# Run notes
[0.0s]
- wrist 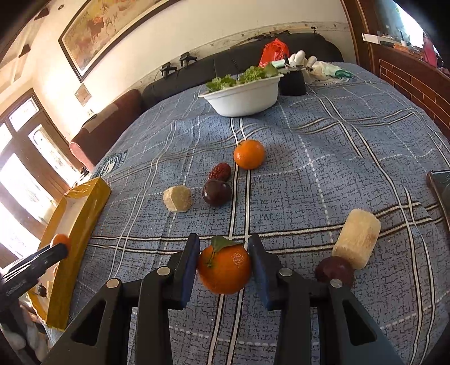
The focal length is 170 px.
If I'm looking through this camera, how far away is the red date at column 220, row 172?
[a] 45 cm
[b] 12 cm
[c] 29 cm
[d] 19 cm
[d]
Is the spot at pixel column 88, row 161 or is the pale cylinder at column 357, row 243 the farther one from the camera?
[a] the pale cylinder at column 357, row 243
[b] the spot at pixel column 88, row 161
[b]
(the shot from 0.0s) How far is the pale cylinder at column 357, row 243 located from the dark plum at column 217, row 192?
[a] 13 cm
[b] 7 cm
[a]
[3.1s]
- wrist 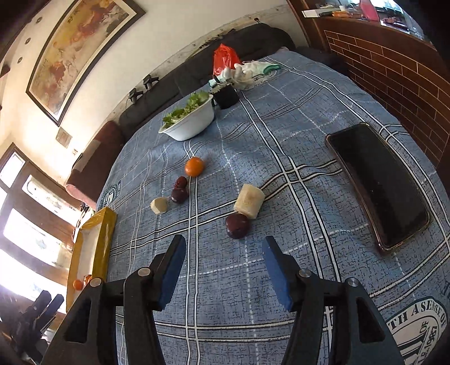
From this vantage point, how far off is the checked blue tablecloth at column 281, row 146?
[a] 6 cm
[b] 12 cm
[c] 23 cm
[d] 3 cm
[c]
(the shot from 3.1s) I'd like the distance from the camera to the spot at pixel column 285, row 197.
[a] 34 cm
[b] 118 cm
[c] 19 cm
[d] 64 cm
[c]
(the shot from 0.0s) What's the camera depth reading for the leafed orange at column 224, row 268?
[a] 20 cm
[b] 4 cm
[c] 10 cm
[c]
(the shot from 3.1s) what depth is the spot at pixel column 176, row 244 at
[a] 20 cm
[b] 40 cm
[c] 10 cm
[c]
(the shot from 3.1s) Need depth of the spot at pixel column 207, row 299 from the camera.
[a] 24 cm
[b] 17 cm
[b]
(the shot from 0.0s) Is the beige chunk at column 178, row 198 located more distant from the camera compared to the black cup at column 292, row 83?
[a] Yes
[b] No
[b]
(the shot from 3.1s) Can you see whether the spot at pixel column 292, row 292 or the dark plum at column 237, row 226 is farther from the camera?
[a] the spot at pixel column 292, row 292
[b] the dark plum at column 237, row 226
[b]
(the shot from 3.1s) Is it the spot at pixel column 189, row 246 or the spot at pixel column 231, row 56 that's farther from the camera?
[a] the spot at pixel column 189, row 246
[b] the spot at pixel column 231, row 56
[b]
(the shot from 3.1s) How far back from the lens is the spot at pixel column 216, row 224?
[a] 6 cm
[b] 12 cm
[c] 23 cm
[c]
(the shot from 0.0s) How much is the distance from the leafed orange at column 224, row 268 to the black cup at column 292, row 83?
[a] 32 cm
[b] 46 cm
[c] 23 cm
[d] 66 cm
[a]
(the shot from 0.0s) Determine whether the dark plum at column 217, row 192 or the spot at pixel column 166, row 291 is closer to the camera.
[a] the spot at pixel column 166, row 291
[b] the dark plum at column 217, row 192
[a]
